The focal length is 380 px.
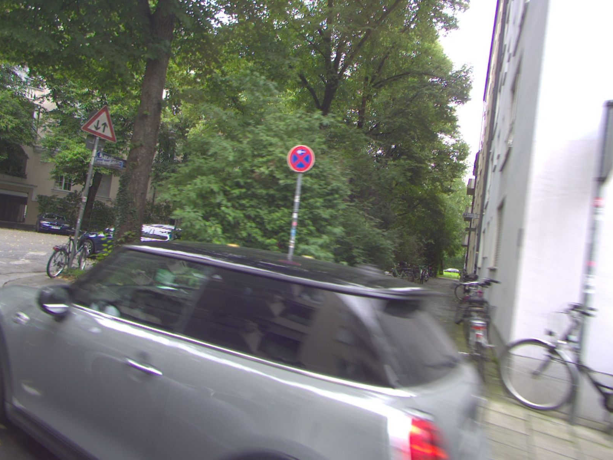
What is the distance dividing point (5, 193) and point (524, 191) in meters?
38.7

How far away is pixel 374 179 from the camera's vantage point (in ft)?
43.5

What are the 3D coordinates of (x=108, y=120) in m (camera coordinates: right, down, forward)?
(-4.64, -2.45, 8.84)

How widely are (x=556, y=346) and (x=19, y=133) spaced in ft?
97.5

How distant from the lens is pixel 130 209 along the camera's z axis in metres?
8.95

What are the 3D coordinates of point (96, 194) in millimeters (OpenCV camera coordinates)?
(-19492, -3200, 34867)

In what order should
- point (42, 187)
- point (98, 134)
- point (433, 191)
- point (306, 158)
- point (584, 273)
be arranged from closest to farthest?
point (584, 273), point (306, 158), point (98, 134), point (42, 187), point (433, 191)

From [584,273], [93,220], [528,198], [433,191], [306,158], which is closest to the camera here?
[584,273]

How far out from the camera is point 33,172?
32.3 m

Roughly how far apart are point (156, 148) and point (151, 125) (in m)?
0.55

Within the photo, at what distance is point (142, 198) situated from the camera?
9081mm

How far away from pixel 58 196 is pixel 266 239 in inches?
1355

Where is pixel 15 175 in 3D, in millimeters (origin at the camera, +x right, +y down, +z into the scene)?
(-24547, -4436, 31546)

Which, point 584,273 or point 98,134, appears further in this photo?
point 98,134

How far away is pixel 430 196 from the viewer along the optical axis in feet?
141

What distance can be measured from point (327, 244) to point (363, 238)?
16.3 feet

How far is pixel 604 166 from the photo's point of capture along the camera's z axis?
3.87m

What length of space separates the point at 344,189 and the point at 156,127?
5136 mm

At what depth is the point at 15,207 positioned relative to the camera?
40.7 m

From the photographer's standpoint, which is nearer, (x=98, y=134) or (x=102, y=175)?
(x=98, y=134)

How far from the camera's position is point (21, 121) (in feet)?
78.8

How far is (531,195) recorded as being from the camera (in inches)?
173
